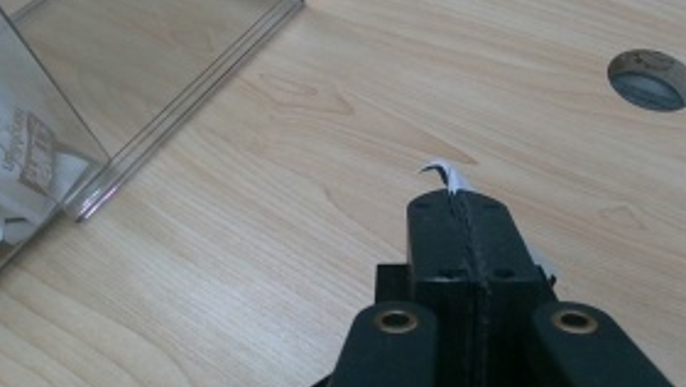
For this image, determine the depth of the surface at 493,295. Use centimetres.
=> 8 cm
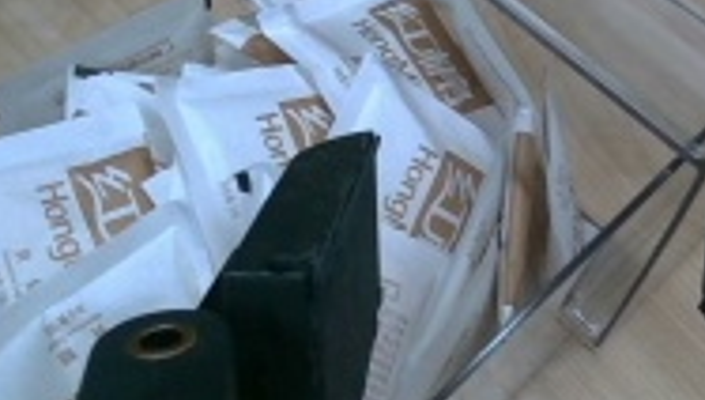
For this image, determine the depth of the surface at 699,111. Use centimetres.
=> 16 cm
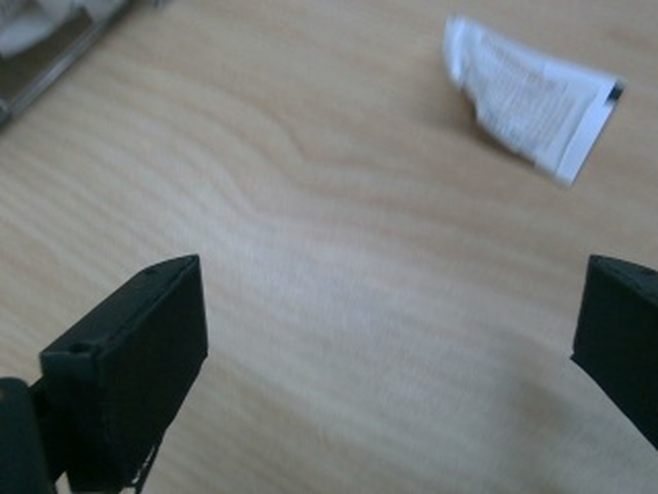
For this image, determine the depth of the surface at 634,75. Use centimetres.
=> 16 cm
